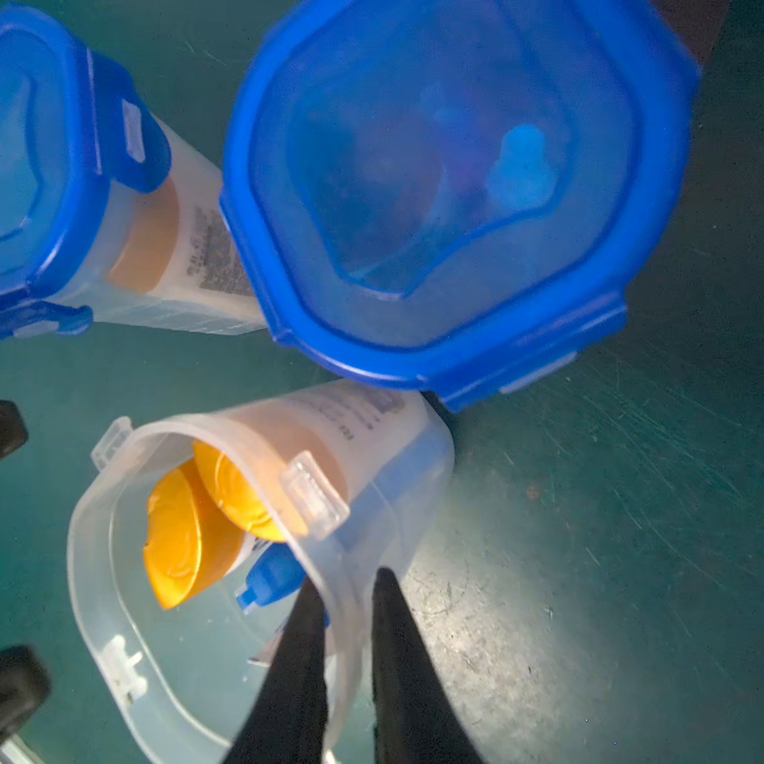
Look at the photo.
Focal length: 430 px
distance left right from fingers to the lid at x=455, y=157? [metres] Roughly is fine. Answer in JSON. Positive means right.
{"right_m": 0.02}
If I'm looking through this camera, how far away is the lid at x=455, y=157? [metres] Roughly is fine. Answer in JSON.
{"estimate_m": 0.08}
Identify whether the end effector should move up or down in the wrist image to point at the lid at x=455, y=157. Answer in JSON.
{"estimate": "up"}
